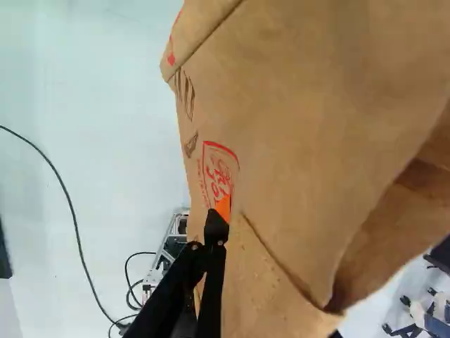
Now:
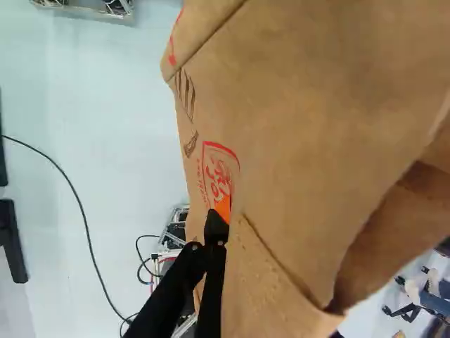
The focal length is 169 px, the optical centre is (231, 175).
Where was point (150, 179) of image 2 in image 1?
[148, 178]
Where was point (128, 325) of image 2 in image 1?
[119, 328]
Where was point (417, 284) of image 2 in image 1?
[423, 306]
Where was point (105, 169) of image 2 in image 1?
[98, 162]
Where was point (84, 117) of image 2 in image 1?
[75, 101]
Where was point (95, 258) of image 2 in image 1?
[83, 256]
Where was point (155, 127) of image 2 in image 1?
[158, 119]
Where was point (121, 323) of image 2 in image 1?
[110, 326]
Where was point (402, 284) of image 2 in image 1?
[407, 305]
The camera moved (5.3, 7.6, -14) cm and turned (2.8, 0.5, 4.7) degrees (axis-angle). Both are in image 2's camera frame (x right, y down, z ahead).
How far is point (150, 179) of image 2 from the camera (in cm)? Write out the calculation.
Same point in image 1: (148, 178)
Lens distortion: small
With the camera's turn undone = (148, 178) rotated by (-2.8, -0.5, -4.7) degrees = (147, 193)
Disparity in y = 193 − 179 = 14 px
Pixels from centre = 193 − 175 = 18 px
Depth = (focal length × move down − pixels from centre × move ahead) / disparity = (169 × 7.6 − 18 × (-14)) / 14 = (1284.4 − (-252)) / 14 = 1536.4 / 14 = 109.7 cm
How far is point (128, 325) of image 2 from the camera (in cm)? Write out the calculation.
Same point in image 1: (119, 328)
Lens distortion: too large to triangulate
Estimated depth ≈ 128.7 cm
